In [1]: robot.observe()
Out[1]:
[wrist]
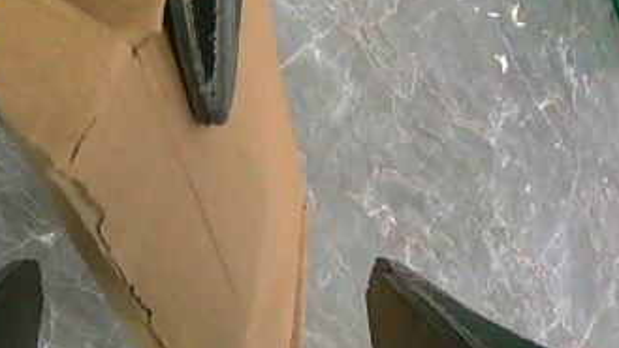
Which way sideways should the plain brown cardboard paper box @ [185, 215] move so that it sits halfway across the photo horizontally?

right

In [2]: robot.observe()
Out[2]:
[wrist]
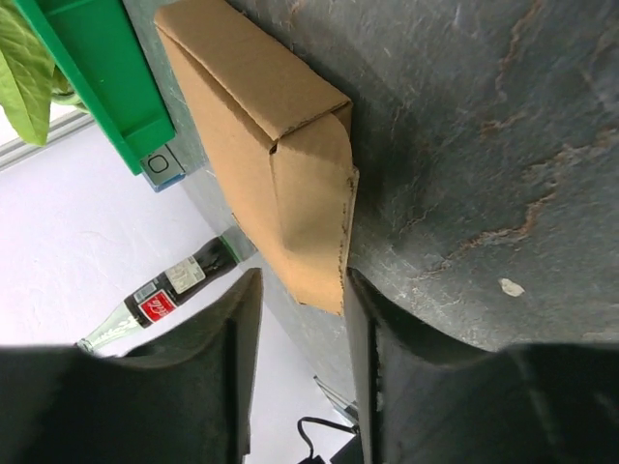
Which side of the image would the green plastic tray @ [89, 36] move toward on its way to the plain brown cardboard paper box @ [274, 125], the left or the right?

right

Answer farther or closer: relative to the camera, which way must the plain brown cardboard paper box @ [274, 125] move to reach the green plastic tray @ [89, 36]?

farther

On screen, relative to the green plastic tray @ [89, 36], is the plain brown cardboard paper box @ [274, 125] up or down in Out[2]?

down

